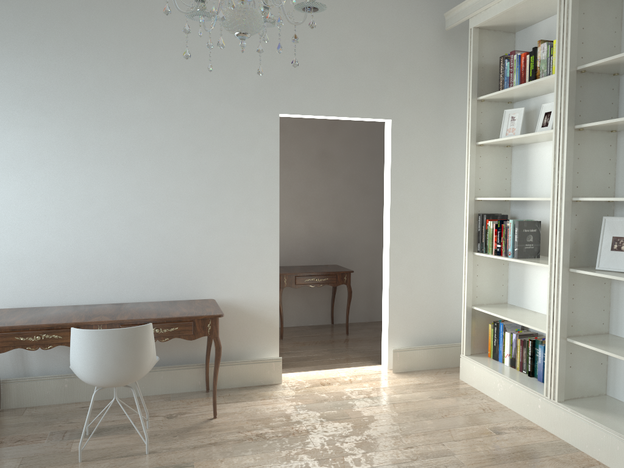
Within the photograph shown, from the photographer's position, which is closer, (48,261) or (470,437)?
(470,437)

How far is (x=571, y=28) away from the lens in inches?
119

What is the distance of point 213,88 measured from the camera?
3.84 meters

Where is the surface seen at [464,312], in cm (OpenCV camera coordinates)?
(115, 59, 410)

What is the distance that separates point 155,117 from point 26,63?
86 centimetres

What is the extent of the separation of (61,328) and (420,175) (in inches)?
111

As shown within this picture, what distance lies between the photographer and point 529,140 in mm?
3696

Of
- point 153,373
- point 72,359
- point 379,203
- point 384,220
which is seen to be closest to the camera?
point 72,359

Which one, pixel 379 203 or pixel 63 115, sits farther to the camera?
pixel 379 203

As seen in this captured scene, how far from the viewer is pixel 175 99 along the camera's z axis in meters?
3.78

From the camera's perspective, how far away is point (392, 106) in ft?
13.9

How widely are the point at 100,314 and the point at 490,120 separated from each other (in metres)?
3.05

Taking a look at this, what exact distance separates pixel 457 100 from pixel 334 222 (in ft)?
6.58

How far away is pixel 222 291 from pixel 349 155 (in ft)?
8.35

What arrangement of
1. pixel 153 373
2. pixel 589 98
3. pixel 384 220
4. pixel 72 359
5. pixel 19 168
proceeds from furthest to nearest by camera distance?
pixel 384 220
pixel 153 373
pixel 19 168
pixel 589 98
pixel 72 359

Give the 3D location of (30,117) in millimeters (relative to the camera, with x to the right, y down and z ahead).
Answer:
(-1835, -761, 3526)

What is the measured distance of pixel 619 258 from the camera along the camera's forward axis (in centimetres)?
297

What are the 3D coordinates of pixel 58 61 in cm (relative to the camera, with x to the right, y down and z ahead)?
(-167, -113, 355)

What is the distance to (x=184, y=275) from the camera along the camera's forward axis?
12.7 ft

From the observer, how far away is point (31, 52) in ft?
11.5

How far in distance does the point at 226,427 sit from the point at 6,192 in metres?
2.07

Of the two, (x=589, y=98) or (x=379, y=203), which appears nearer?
(x=589, y=98)

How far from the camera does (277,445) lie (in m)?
3.02
